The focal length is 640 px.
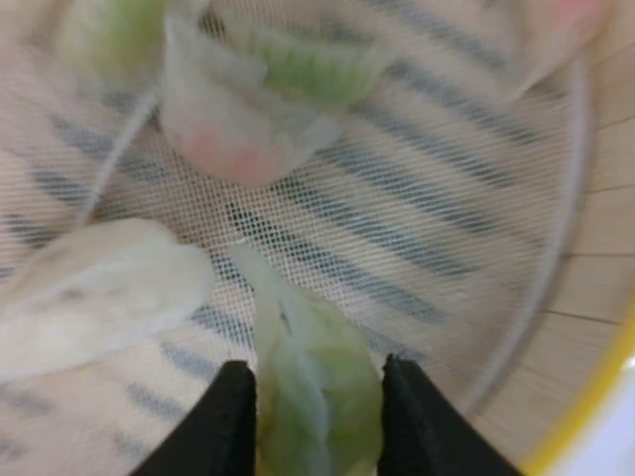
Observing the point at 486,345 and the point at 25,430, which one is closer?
the point at 25,430

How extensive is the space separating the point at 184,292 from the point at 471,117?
3.68 inches

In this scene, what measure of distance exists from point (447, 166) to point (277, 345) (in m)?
0.094

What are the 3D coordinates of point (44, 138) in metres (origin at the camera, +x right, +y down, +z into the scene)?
(-0.071, -0.026, 0.167)

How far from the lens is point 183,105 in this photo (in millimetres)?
167

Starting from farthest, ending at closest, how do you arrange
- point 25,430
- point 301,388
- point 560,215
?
point 560,215 → point 25,430 → point 301,388

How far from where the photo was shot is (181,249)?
0.160 m

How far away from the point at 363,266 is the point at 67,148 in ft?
0.282

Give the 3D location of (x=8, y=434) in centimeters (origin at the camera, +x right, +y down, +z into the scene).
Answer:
(-8.0, 5.1, 16.4)

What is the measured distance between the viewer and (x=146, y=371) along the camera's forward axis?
0.172 metres

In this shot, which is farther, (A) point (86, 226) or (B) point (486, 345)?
(B) point (486, 345)

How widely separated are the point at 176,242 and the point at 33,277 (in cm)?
3.7

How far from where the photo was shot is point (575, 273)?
18.7cm

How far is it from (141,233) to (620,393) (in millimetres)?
167

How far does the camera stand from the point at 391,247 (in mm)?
182

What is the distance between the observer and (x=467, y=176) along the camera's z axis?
184 mm

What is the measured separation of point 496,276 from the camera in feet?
0.608

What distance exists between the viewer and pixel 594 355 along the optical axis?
162 mm

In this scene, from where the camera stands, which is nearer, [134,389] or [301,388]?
[301,388]

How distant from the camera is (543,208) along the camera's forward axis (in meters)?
0.185

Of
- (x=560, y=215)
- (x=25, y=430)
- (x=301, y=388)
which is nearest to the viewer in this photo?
(x=301, y=388)

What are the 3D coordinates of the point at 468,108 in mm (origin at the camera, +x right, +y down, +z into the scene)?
(43, -37, 183)

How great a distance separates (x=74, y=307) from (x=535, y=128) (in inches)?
5.26
